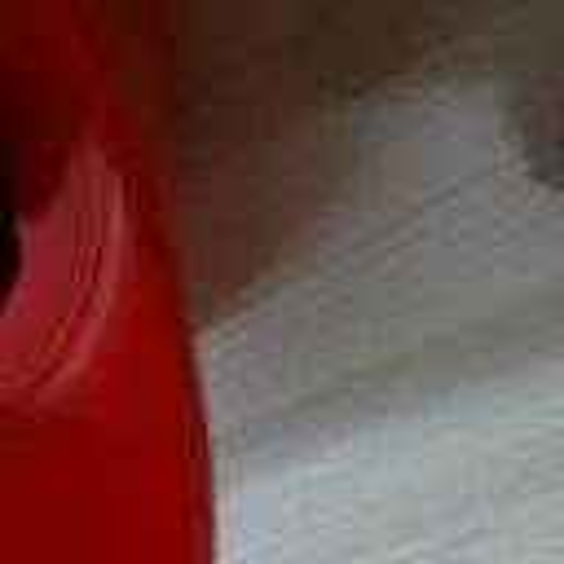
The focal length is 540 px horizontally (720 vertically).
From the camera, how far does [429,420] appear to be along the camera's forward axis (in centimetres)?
9.2

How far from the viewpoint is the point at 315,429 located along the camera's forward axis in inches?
3.64

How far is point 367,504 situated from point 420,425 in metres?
0.018

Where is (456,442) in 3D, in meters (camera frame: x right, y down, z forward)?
(0.030, 0.021, 0.095)

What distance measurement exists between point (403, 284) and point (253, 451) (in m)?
0.035

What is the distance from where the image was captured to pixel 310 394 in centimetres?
8.9

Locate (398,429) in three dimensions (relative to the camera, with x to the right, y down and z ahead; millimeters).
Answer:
(20, 19, 93)

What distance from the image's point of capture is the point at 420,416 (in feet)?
0.300

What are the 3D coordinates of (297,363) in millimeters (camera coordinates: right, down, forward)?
(2, 10, 86)

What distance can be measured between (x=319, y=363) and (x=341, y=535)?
34mm

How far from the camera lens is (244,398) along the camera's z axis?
3.51 inches

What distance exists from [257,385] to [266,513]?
0.080 ft

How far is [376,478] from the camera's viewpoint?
3.88 inches

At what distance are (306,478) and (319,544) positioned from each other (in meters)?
0.015

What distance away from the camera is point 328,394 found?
89 mm

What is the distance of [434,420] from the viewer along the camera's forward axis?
0.302 feet

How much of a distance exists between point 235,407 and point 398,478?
3.2 cm

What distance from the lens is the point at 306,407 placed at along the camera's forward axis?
0.295 ft
